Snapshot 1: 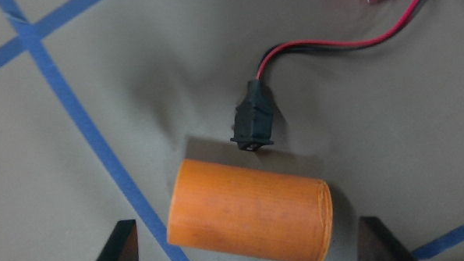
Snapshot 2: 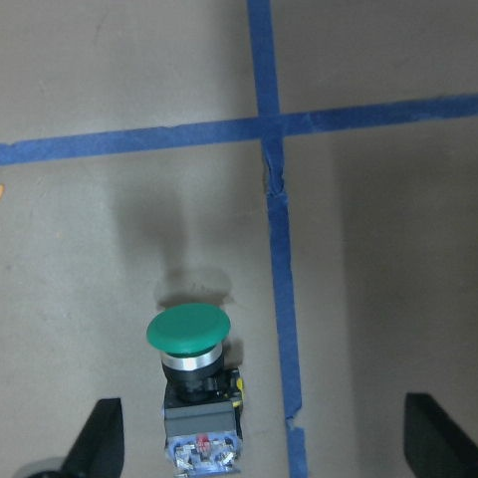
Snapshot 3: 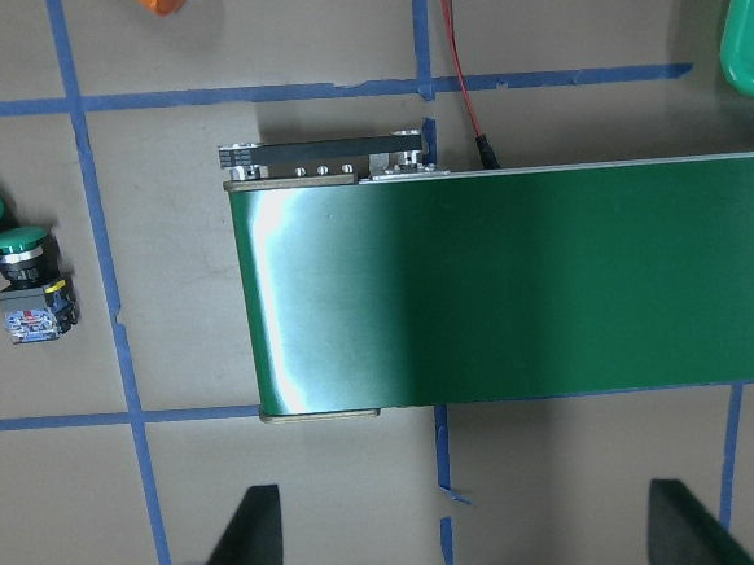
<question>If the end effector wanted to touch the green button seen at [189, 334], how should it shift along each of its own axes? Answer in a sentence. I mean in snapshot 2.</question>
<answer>In the end effector's own frame, reaching the green button seen at [189, 334] takes a move of 2.8 cm left, 1.1 cm up and 4.5 cm forward.</answer>
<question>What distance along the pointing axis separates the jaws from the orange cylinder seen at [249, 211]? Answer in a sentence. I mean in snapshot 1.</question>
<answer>Measured along the approach axis, the fingertips are short of the orange cylinder seen at [249, 211] by 2.3 cm.</answer>
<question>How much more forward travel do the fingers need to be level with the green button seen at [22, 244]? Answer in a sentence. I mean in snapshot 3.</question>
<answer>The approach-axis offset between the TCP and the green button seen at [22, 244] is 24.9 cm.</answer>
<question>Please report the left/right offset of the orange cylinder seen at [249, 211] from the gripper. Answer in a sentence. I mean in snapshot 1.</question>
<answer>Measured left/right from the fingertips, the orange cylinder seen at [249, 211] sits 0.4 cm right.</answer>
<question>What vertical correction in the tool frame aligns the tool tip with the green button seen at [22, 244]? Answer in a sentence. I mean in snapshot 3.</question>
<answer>For the arm to point straight at the green button seen at [22, 244], its up/down shift in the gripper's own frame is 5.3 cm up.</answer>
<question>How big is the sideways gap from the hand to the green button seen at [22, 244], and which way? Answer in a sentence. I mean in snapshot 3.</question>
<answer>The off-center distance of the green button seen at [22, 244] from the gripper centerline is 27.7 cm left.</answer>
